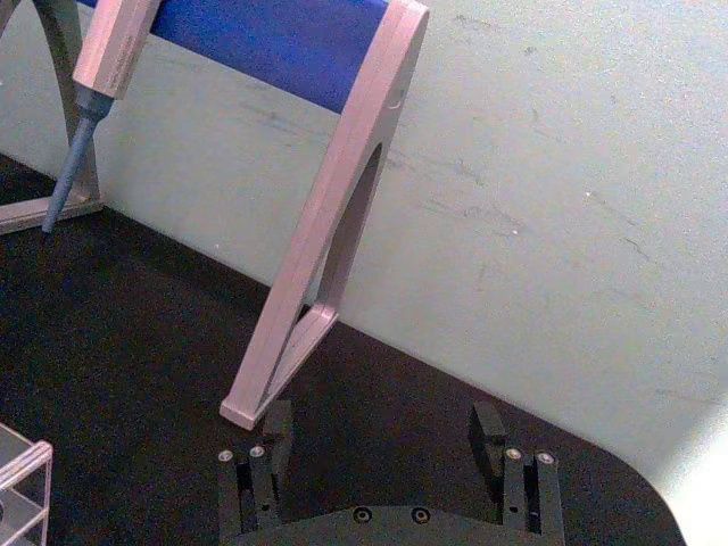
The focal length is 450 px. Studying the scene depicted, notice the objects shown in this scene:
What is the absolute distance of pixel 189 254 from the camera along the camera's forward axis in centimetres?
46.2

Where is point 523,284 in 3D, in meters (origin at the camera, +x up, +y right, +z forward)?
(-0.010, 0.144, 0.396)

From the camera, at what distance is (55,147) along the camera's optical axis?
1.619 ft

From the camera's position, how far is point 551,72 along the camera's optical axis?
334 millimetres

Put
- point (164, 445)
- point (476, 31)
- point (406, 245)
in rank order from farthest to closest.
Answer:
point (406, 245)
point (476, 31)
point (164, 445)

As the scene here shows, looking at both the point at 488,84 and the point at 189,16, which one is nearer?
the point at 189,16

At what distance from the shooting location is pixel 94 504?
228mm

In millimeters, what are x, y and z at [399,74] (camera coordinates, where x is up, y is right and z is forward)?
(114, 22, 255)

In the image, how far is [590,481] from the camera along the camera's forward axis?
14.68 inches

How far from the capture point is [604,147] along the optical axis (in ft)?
1.12

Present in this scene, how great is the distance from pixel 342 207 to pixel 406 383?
196mm

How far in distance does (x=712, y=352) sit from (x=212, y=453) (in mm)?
401

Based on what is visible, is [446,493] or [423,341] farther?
[423,341]

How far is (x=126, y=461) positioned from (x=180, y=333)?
0.389 ft

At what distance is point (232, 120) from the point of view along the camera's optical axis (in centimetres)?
42.0

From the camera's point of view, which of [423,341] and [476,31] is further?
[423,341]

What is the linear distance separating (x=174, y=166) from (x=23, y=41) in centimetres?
20.5

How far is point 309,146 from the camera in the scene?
408 millimetres

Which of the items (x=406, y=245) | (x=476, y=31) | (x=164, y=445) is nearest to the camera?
(x=164, y=445)

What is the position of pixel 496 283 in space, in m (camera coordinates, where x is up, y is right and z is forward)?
(-0.009, 0.121, 0.402)

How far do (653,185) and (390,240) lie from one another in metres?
0.21

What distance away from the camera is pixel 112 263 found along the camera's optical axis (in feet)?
1.32

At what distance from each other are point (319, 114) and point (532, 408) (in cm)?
34.3
